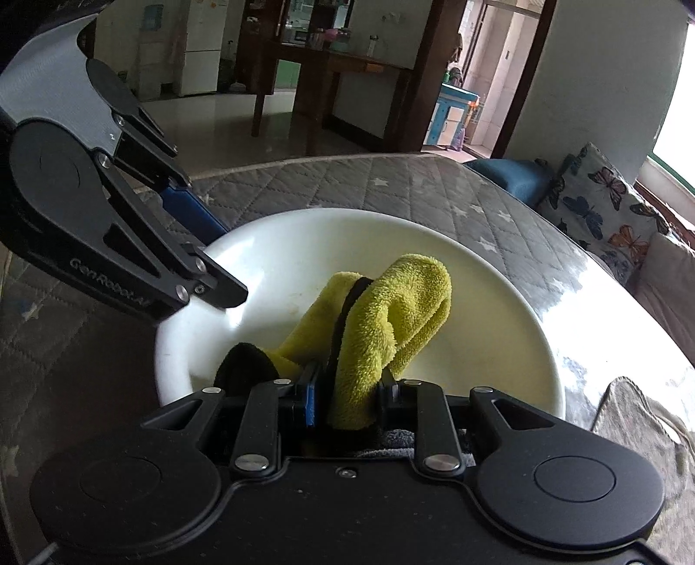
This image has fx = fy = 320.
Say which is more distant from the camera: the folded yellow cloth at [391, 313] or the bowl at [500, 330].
Comparing how far the folded yellow cloth at [391, 313] and the bowl at [500, 330] are from the camera, the farther is the bowl.
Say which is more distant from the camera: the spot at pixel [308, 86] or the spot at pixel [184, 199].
Comparing how far the spot at pixel [308, 86] and the spot at pixel [184, 199] are from the camera, the farther is the spot at pixel [308, 86].
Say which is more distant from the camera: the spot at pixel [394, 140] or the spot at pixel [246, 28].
Comparing how far the spot at pixel [394, 140] and the spot at pixel [246, 28] are from the camera, the farther is the spot at pixel [246, 28].
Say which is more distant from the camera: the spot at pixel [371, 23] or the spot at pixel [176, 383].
Comparing how far the spot at pixel [371, 23] and the spot at pixel [176, 383] are from the camera, the farther is the spot at pixel [371, 23].
